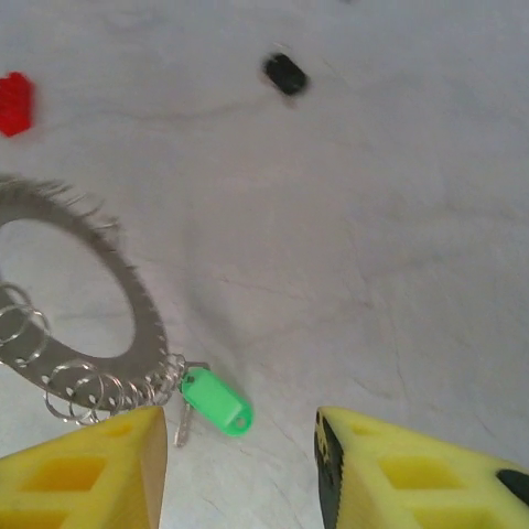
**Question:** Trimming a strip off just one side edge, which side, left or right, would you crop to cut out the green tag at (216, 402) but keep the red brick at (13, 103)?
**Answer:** right

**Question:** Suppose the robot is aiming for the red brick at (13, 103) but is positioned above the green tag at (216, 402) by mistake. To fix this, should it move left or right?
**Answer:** left

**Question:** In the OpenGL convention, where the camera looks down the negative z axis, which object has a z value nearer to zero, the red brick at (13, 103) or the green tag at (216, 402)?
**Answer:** the green tag

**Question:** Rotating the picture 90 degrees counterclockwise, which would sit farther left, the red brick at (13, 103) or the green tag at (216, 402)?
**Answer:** the red brick

